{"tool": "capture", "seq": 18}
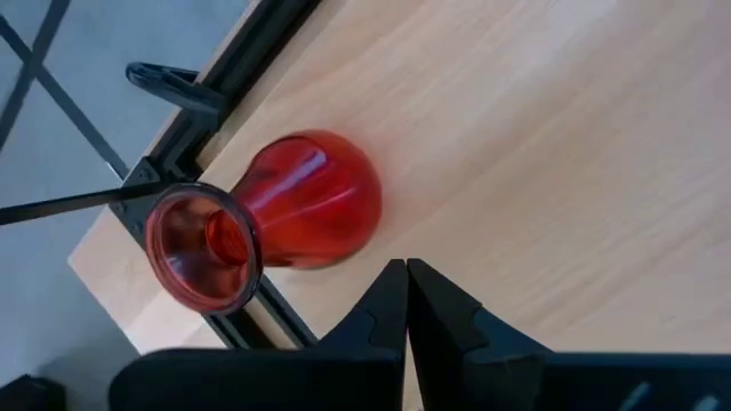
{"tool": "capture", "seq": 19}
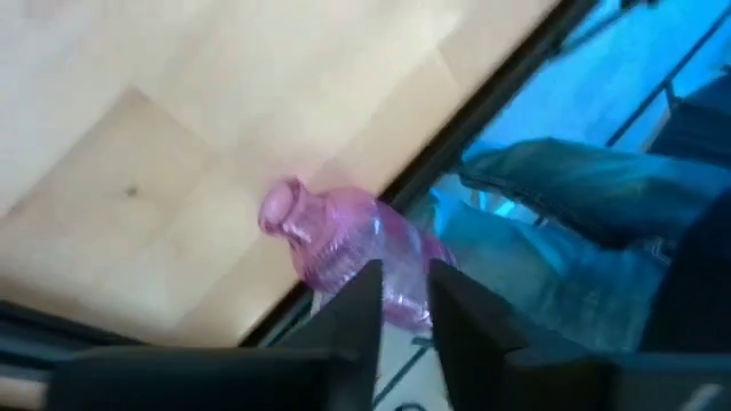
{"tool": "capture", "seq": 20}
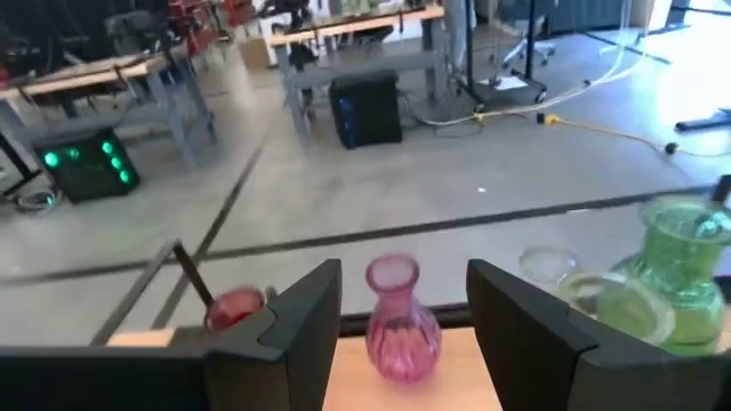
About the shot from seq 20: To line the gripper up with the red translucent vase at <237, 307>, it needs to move 10.3 cm left.
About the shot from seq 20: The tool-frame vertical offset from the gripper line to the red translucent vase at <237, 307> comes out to 10.0 cm down.
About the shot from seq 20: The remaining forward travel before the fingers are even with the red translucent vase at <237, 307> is 12.5 cm.
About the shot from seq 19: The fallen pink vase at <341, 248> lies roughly 8.2 cm from the fingertips.
